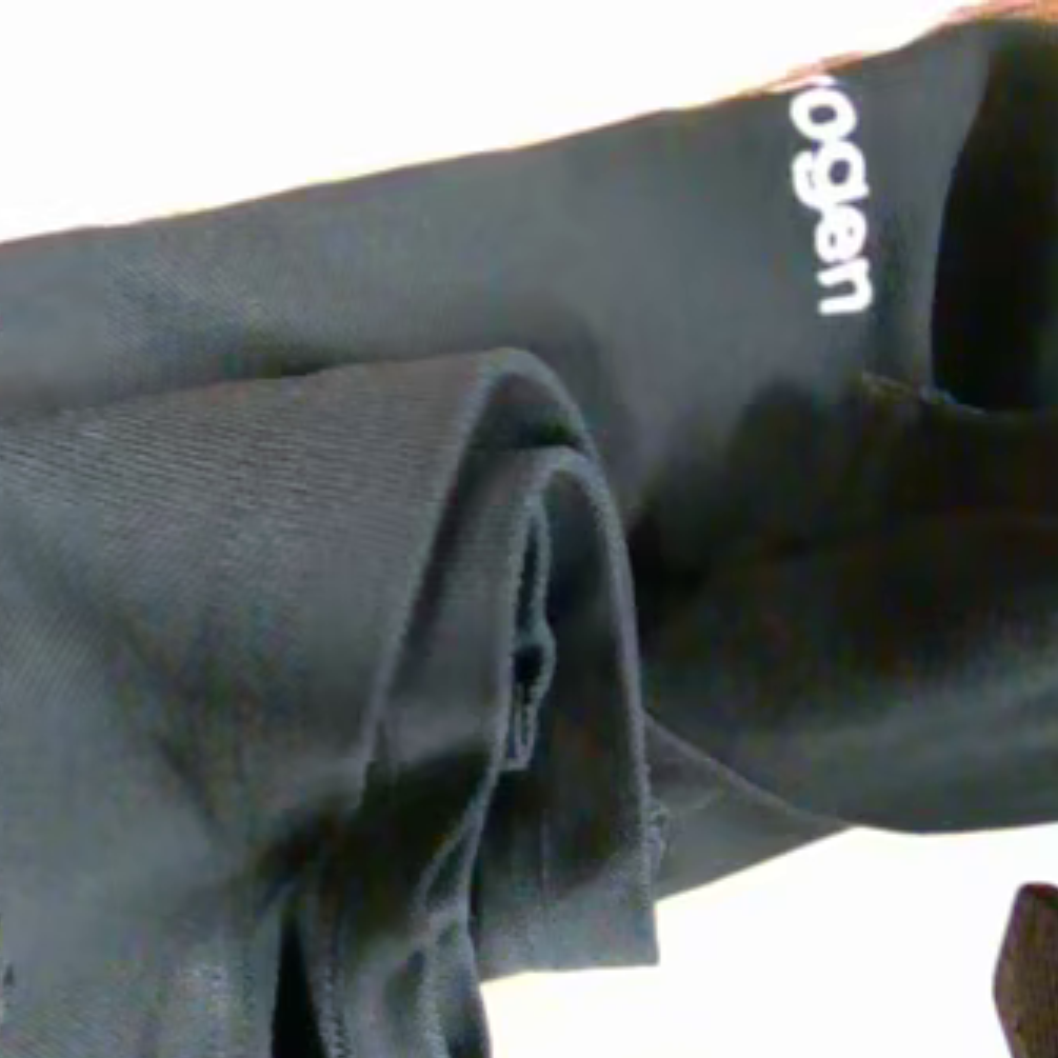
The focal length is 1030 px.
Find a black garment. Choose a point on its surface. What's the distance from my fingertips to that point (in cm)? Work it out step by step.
Where the fingertips would meet: at (501, 933), depth ≈ 9.5 cm
Black garment: at (26, 601), depth ≈ 14.1 cm
Forward = object depth - fingertip depth = 14.1 - 9.5 = 4.6 cm
Right of the fingertips ≈ -6.6 cm
Down from the fingertips ≈ -2.9 cm
Straight-line distance = √(forward² + right² + down²) = √(4.6² + (-6.6)² + (-2.9)²) = 8.6 cm
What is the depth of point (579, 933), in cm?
16.6
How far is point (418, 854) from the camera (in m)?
0.145
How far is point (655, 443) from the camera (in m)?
0.167
